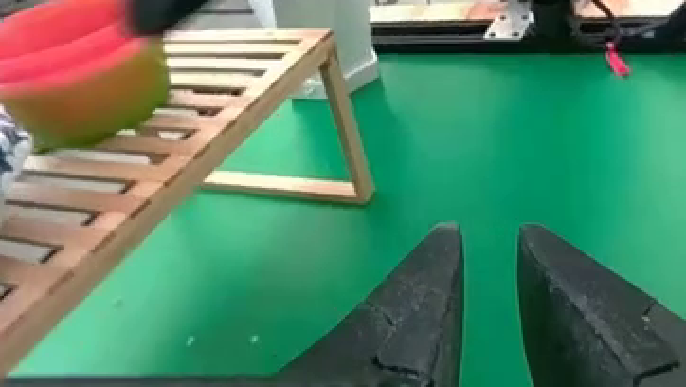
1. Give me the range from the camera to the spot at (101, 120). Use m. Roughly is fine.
0.41 m
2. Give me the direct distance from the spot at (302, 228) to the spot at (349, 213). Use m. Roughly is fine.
0.05 m
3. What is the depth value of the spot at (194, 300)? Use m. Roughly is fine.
0.54 m
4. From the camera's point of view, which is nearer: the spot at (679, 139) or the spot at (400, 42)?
the spot at (679, 139)
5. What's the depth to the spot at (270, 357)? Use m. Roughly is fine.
0.46 m
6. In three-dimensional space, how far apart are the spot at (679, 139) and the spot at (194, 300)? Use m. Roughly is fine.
0.46 m
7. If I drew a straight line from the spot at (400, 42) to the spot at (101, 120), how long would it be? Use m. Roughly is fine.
0.51 m
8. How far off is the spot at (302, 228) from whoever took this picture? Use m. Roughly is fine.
0.58 m
